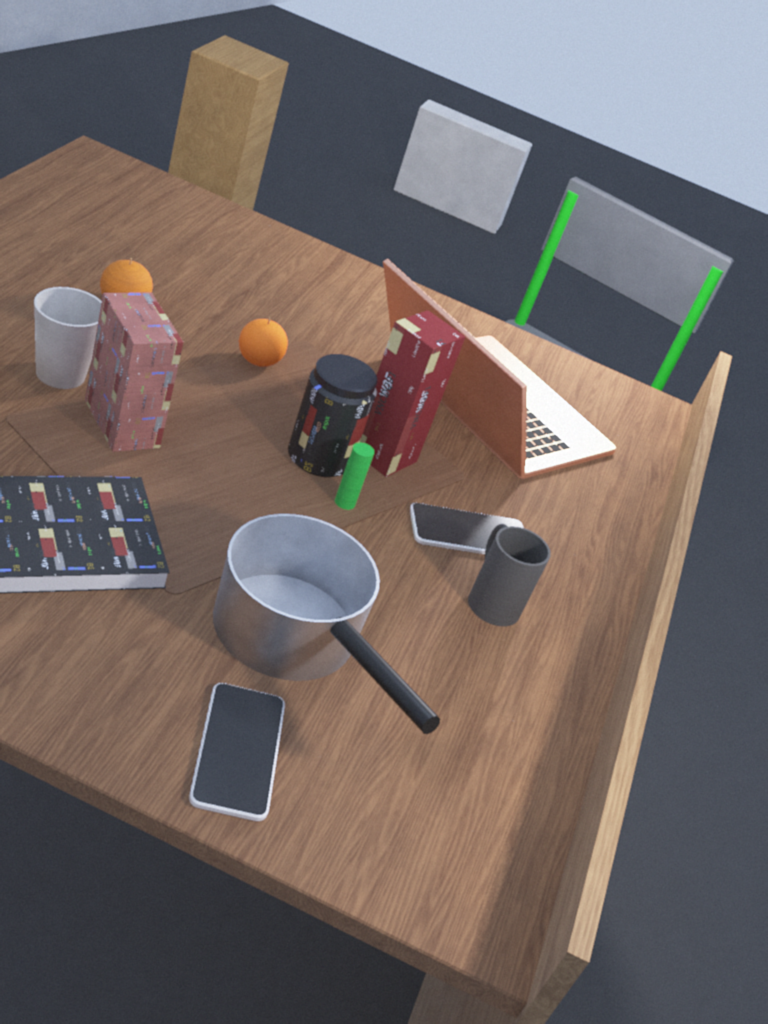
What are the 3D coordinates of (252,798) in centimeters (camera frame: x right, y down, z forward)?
(-12.8, 27.8, 119.1)

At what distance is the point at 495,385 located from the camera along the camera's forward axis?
1663mm

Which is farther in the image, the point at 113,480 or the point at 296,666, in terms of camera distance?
the point at 113,480

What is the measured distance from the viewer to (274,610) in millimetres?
1272

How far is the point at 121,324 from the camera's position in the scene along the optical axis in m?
1.466

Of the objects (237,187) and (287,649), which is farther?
(237,187)

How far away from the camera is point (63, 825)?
7.030ft

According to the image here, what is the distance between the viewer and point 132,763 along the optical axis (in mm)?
1191

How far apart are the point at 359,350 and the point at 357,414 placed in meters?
0.363

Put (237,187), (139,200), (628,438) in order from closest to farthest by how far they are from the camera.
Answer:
1. (628,438)
2. (139,200)
3. (237,187)

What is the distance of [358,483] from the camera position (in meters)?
1.563

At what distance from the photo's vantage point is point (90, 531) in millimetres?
1383

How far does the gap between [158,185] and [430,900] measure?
1413 mm

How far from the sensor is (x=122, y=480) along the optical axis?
4.809 ft

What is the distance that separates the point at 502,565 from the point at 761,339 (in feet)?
11.188

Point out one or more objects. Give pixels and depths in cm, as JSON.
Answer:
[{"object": "cup", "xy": [63, 341], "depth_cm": 155.5}, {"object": "phone", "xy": [238, 752], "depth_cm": 122.8}]

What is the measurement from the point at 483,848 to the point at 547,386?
921mm

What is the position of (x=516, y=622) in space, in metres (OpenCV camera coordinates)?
(0.164, 0.137, 1.518)
